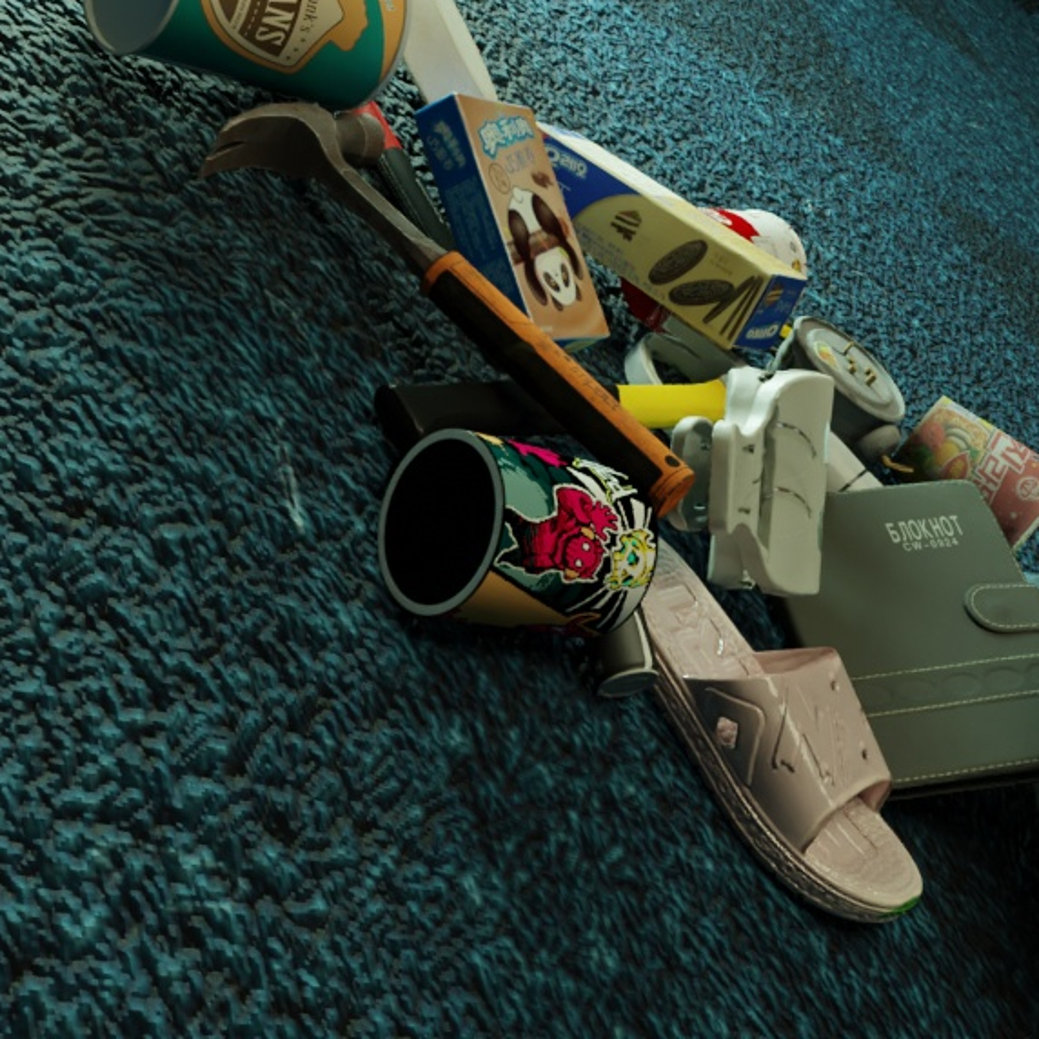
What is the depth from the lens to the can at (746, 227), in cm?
114.3
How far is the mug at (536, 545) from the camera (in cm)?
76.6
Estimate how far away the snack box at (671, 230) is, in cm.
106.5
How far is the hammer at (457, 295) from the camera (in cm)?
86.0
